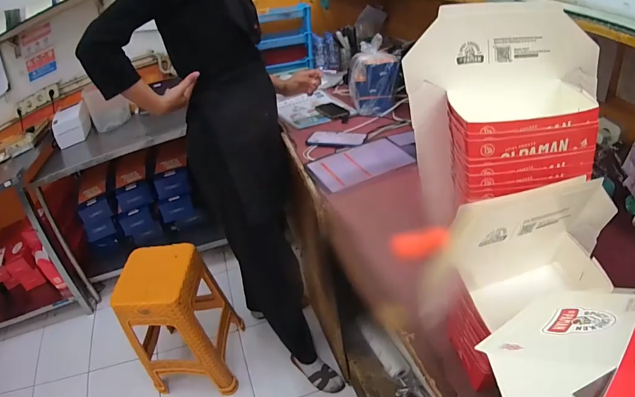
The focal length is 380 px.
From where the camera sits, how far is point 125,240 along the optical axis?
188.6 centimetres

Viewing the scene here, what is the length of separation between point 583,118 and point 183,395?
5.083ft

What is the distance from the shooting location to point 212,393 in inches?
51.89

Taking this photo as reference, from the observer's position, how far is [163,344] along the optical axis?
1.495 meters

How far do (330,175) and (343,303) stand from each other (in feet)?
1.917

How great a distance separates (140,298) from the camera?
1096 mm

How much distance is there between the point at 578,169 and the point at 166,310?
112.8 centimetres

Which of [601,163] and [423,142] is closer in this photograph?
[423,142]

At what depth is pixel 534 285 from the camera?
419mm

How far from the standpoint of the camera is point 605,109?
0.807 m

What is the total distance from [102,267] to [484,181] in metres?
2.075

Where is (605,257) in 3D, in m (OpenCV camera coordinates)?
(0.571, 0.108, 0.589)

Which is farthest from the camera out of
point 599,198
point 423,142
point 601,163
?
point 601,163

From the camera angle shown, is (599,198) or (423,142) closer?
(599,198)

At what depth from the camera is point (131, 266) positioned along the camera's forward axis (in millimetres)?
1195

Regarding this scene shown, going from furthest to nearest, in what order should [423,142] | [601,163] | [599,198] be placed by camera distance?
[601,163], [423,142], [599,198]

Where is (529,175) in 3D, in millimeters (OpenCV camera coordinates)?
(261, -34, 417)

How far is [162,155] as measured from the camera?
6.140 ft

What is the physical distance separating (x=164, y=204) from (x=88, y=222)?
1.520 feet

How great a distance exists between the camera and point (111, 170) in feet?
5.912

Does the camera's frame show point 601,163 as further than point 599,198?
Yes

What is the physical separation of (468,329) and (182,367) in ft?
3.621

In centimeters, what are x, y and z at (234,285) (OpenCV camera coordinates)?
(-42.6, 42.3, 182.8)
